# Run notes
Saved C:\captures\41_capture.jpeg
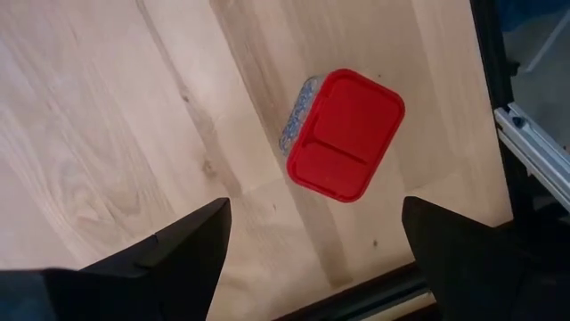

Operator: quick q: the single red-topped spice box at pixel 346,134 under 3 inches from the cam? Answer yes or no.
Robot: No.
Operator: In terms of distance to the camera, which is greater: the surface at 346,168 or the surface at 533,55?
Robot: The surface at 533,55, it's more distant.
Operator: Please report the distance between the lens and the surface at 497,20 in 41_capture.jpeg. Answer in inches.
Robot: 8.7 inches or so.
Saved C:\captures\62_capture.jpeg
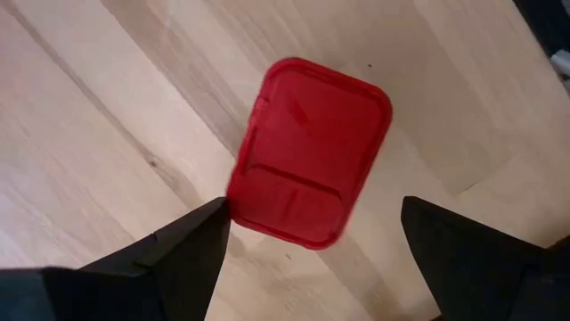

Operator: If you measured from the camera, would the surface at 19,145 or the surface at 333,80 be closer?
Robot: Pretty sure it's the surface at 333,80.
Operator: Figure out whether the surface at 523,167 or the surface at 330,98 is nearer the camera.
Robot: Closer: the surface at 330,98
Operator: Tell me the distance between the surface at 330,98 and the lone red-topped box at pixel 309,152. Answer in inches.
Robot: roughly 0.8 inches
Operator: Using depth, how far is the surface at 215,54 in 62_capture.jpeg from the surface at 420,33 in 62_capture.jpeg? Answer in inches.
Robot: About 4.8 inches, straight-line.
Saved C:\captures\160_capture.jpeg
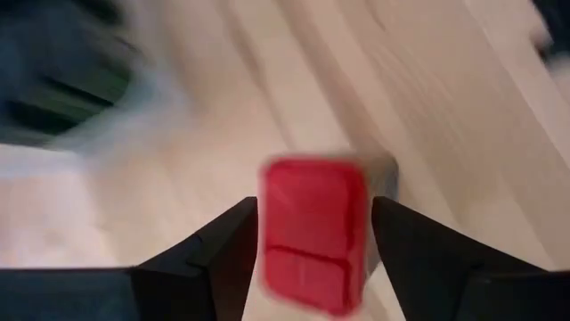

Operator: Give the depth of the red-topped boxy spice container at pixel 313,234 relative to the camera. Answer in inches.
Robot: Close to 4.7 inches.
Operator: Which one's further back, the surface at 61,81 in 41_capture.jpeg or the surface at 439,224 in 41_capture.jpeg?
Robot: The surface at 61,81 in 41_capture.jpeg is the more distant one.
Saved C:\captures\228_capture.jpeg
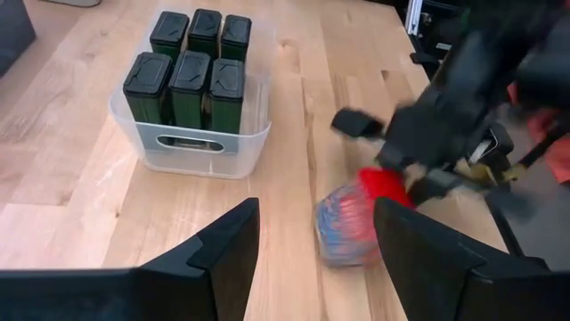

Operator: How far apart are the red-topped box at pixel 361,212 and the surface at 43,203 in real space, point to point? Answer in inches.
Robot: Just about 10.9 inches.
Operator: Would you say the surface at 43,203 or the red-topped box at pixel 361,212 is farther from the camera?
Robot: The surface at 43,203 is the farther one.
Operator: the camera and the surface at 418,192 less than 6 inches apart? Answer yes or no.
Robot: No.
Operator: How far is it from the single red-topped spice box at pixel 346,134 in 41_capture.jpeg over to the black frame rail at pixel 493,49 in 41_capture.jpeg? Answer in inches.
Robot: ~6.8 inches
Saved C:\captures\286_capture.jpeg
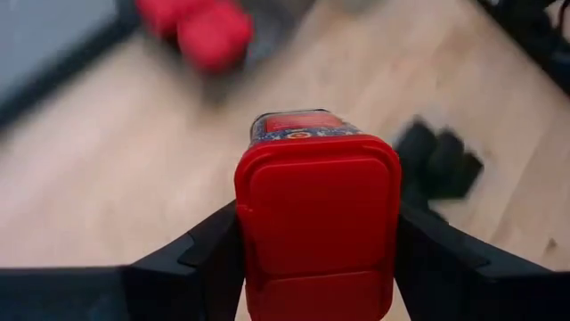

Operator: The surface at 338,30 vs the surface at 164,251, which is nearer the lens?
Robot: The surface at 164,251, by the look of it.
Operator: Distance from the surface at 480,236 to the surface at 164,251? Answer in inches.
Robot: Straight line: 18.7 inches.
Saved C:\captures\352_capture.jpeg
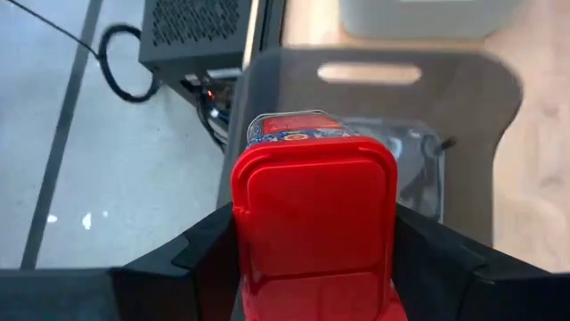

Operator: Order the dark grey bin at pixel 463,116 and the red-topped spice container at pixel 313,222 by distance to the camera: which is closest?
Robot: It looks like the red-topped spice container is nearer.
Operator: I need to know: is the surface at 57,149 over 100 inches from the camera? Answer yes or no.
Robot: No.
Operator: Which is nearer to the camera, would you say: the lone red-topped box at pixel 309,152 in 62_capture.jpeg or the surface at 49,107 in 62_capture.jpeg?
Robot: The lone red-topped box at pixel 309,152 in 62_capture.jpeg is the nearer one.
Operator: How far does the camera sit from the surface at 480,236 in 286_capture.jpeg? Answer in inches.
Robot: Around 16.4 inches.
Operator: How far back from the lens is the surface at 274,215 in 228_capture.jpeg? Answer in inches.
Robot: I'd estimate 11.6 inches.
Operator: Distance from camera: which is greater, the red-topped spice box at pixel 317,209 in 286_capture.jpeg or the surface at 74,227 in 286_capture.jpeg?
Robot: The surface at 74,227 in 286_capture.jpeg is the farther one.
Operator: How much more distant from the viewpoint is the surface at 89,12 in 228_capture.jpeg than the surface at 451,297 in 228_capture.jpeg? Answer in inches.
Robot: About 14.2 inches further away.
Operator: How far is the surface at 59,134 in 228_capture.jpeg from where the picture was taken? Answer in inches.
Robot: The camera is 11.8 inches from the surface at 59,134 in 228_capture.jpeg.
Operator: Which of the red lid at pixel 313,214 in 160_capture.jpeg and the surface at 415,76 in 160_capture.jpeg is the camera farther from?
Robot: The more distant is the surface at 415,76 in 160_capture.jpeg.
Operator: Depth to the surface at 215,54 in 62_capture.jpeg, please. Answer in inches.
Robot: Maybe 6.8 inches.
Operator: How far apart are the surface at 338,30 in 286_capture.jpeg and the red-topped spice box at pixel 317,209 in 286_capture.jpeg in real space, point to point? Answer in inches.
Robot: Around 15.5 inches, point to point.
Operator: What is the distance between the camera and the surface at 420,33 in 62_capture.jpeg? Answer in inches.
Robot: Depth: 6.6 inches.
